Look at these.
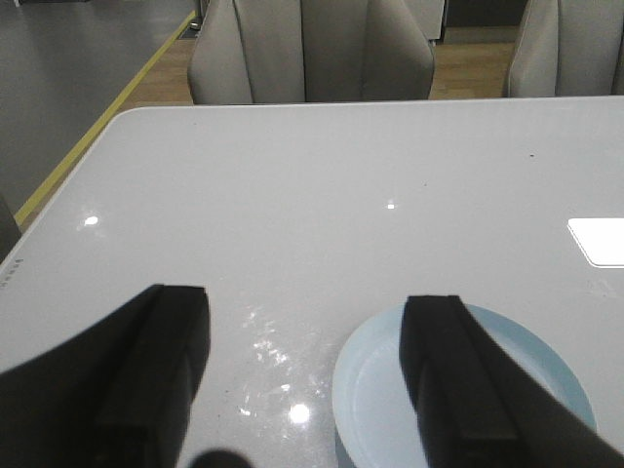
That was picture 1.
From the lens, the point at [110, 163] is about 27.0 inches away.
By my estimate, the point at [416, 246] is 20.4 inches from the camera.
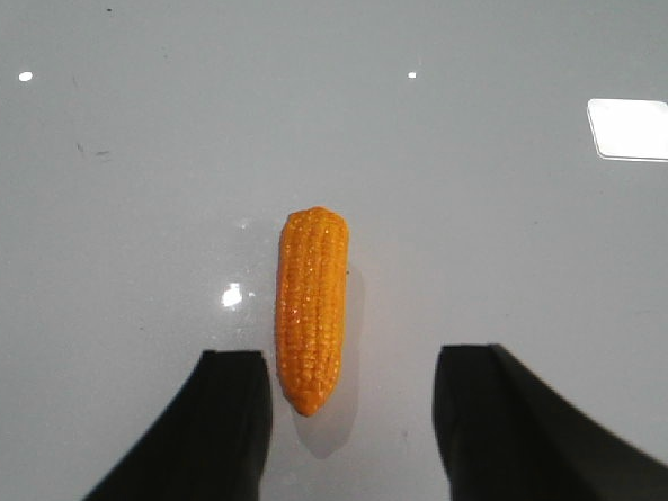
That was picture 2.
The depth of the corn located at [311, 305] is 13.0 inches.
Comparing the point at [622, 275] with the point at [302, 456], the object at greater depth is the point at [622, 275].
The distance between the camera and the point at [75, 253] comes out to 15.9 inches.
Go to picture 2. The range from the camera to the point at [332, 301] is 13.2 inches.
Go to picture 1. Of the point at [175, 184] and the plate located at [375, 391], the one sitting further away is the point at [175, 184].
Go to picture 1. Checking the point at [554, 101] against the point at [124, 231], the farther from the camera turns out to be the point at [554, 101].
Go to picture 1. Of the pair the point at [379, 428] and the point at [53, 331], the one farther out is the point at [53, 331].
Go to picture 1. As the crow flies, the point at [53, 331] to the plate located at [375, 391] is 11.8 inches.
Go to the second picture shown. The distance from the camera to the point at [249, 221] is 16.5 inches.
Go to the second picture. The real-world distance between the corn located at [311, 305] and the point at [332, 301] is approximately 0.5 inches.
